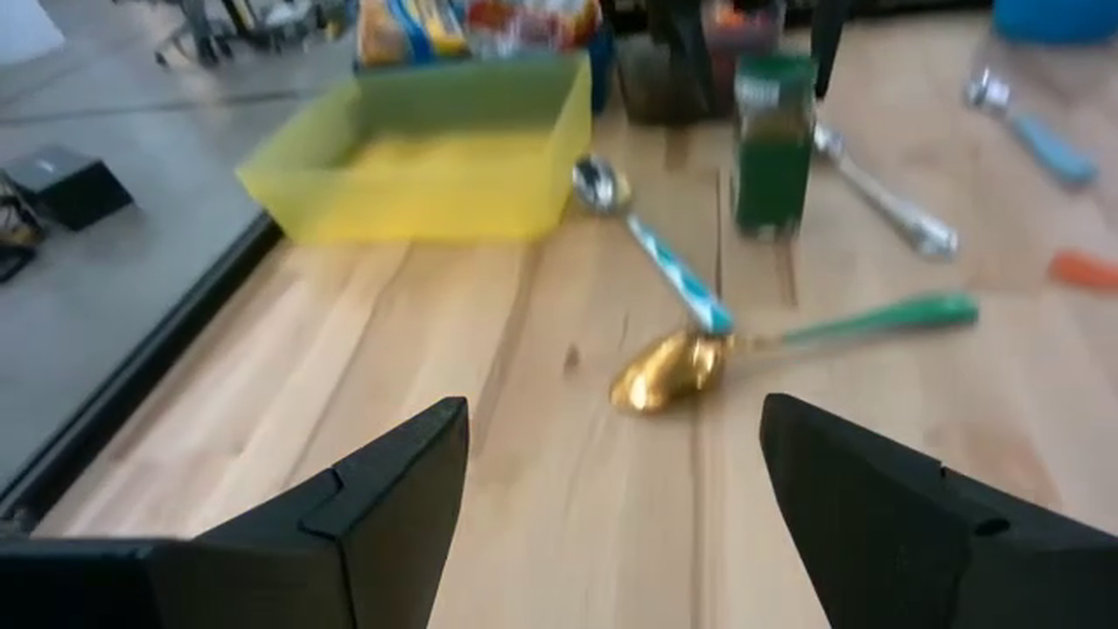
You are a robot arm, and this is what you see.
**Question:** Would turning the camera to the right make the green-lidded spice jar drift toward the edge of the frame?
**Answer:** no

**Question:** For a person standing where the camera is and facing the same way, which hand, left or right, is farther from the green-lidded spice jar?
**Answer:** left

